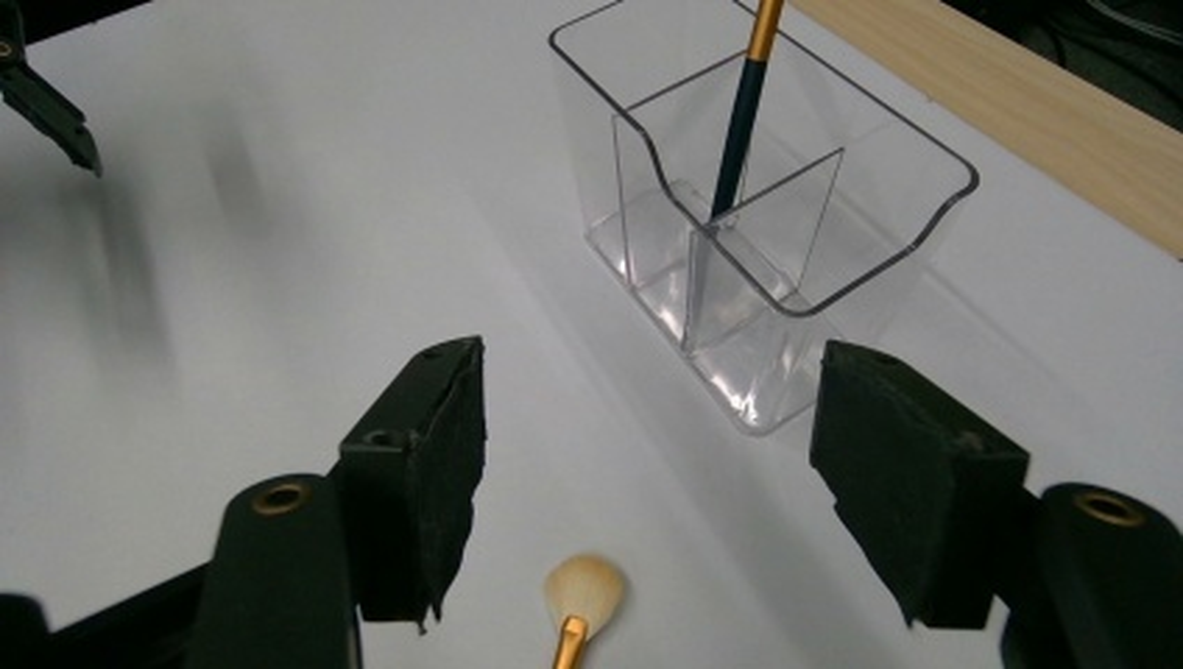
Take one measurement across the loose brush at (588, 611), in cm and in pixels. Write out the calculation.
Actual size ≈ 2.2 cm
Edges: (551, 611), (615, 611)
Size in pixels = 615 − 551 = 64 px
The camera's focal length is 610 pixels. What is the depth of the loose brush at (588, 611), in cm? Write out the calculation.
Depth = focal length × actual size ÷ size in pixels = 610 × 2.2 ÷ 64 = 21.0 cm
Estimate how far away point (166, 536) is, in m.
0.235
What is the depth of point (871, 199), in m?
0.191
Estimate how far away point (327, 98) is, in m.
0.362
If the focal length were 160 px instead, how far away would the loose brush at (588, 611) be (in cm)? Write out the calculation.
Depth = focal length × actual size ÷ size in pixels = 160 × 2.2 ÷ 64 = 5.5 cm
